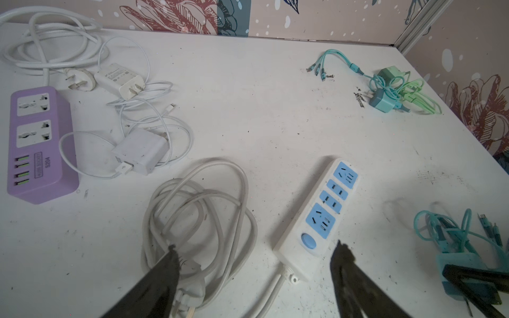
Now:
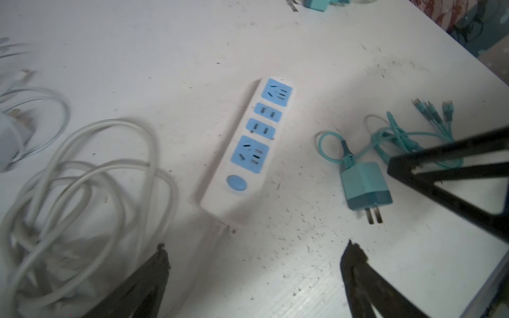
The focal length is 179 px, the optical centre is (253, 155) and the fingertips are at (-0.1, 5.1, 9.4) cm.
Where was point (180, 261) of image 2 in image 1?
[251, 290]
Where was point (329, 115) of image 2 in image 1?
[381, 203]
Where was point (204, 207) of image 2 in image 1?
[282, 252]
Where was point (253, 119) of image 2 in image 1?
[325, 191]
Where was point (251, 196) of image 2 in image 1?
[318, 256]
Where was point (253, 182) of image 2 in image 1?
[321, 244]
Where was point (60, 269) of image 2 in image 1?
[182, 264]
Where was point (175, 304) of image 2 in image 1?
out of view
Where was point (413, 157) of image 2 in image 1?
[463, 271]
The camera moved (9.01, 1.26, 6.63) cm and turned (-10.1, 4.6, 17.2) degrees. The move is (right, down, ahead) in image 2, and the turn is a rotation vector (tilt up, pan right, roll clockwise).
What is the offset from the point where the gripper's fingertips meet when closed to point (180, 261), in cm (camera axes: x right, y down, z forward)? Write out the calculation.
Same point in image 1: (251, 290)
Lens distortion: small
With the camera's turn undone = (251, 290) rotated by (10.1, -4.6, -17.2) degrees = (269, 243)
Parallax in x = 269 - 180 = 89 px
Pixels from centre = 269 - 253 = 16 px
Depth = (focal length × move right - pixels from centre × move ahead) / parallax = (179 × 9.01 - 16 × 6.63) / 89 = (1612.79 - 106.08) / 89 = 1506.71 / 89 = 16.9 cm
Right of the camera ≈ -6.9 cm
Down from the camera ≈ 9.4 cm
Offset = (right, down, depth) - fingertips = (-6.9, 9.4, 16.9) - (-0.1, 5.1, 9.4) = (-6.8, 4.3, 7.5) cm
Would closing now pinch that exact spot? no
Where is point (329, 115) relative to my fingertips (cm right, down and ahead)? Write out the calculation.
Same point in image 1: (381, 203)
Lens distortion: small
With the camera's turn undone = (381, 203) rotated by (10.1, -4.6, -17.2) degrees = (362, 134)
Parallax in x = 362 - 329 = 33 px
Pixels from centre = 362 - 253 = 109 px
Depth = (focal length × move right - pixels from centre × move ahead) / parallax = (179 × 9.01 - 109 × 6.63) / 33 = (1612.79 - 722.67) / 33 = 890.12 / 33 = 27.0 cm
Right of the camera ≈ 11.4 cm
Down from the camera ≈ -5.5 cm
Offset = (right, down, depth) - fingertips = (11.4, -5.5, 27.0) - (-0.1, 5.1, 9.4) = (11.5, -10.6, 17.6) cm
Would closing now pinch that exact spot? no
